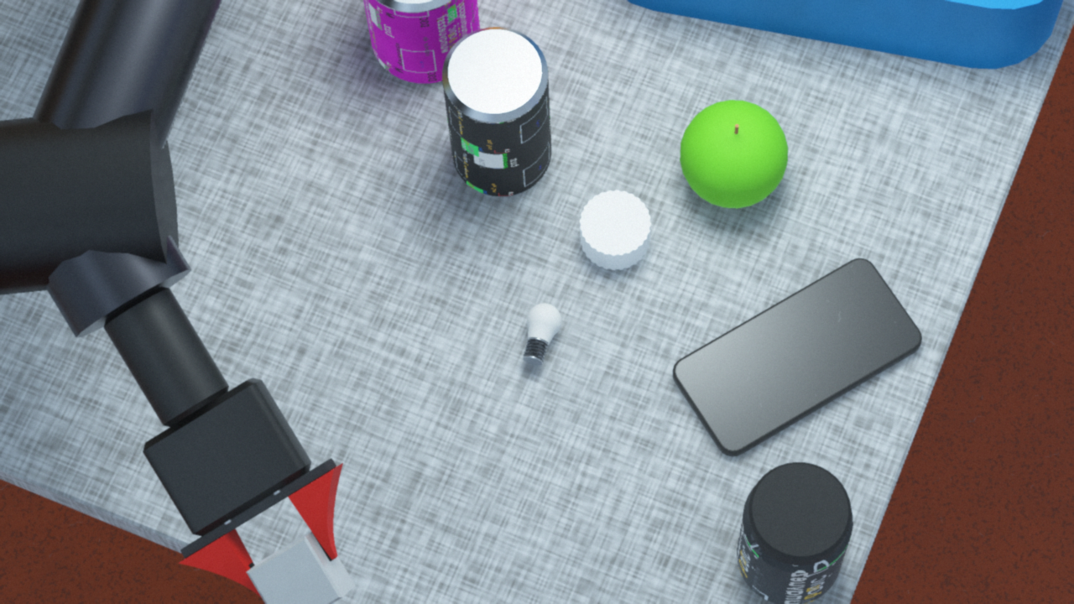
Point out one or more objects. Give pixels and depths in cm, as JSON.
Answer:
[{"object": "cube", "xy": [300, 575], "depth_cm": 145.2}, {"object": "bulb", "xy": [540, 331], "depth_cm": 162.0}]

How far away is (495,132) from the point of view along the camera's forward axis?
157.9 centimetres

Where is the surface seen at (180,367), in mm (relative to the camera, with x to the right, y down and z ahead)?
(-204, 37, 1452)

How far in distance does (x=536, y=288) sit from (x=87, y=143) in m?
0.345

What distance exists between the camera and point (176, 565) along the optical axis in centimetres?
255.2

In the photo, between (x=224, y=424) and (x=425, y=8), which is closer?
(x=224, y=424)

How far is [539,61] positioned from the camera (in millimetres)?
1576

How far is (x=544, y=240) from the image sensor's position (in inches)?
65.52

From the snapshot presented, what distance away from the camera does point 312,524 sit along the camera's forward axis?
1.460 m

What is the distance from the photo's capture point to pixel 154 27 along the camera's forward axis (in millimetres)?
1459

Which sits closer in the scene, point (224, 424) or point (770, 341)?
point (224, 424)

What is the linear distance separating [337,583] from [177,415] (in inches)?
5.24

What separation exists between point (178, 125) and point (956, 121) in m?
0.519

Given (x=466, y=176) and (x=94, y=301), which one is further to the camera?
(x=466, y=176)

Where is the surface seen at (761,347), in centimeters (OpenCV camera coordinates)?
(14.4, 2.9, 162.4)

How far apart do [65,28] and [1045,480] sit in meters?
1.234

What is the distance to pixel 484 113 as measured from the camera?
5.133 feet

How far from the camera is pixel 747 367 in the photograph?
1.619m
